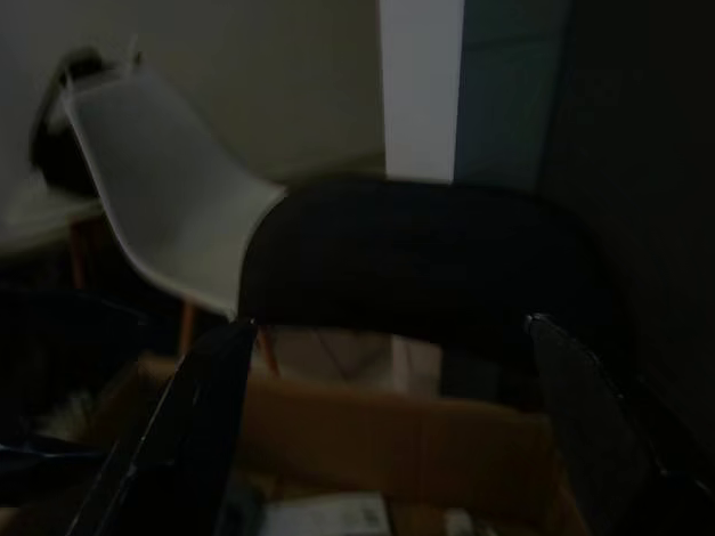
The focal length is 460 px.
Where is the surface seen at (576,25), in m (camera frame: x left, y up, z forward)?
(-0.210, 0.233, 0.441)

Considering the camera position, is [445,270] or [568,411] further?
[445,270]

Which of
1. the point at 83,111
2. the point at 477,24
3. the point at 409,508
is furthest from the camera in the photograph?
the point at 83,111

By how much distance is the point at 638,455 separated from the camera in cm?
7.0

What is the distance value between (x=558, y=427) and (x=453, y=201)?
413mm

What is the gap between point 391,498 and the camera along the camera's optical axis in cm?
52.1

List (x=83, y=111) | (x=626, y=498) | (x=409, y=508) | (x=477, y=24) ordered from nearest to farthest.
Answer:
(x=626, y=498) < (x=477, y=24) < (x=409, y=508) < (x=83, y=111)

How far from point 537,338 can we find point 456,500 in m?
0.45

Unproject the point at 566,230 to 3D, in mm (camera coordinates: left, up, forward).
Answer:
(-207, 37, 458)

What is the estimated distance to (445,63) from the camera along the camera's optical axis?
0.44m

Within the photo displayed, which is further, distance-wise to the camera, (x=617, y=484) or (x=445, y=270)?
(x=445, y=270)

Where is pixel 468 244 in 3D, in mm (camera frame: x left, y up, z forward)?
(-116, 25, 486)

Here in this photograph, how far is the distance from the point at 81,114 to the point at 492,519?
961mm

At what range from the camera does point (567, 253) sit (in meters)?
0.46

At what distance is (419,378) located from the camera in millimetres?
750

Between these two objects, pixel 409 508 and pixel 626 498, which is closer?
pixel 626 498

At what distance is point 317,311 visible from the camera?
546 mm

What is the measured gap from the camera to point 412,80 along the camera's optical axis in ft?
1.64

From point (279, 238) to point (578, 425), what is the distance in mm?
480

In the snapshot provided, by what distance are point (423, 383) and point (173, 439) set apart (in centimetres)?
70.3

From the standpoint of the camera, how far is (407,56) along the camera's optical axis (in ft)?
1.62

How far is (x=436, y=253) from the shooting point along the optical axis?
1.634 feet

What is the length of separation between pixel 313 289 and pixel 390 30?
0.30 meters
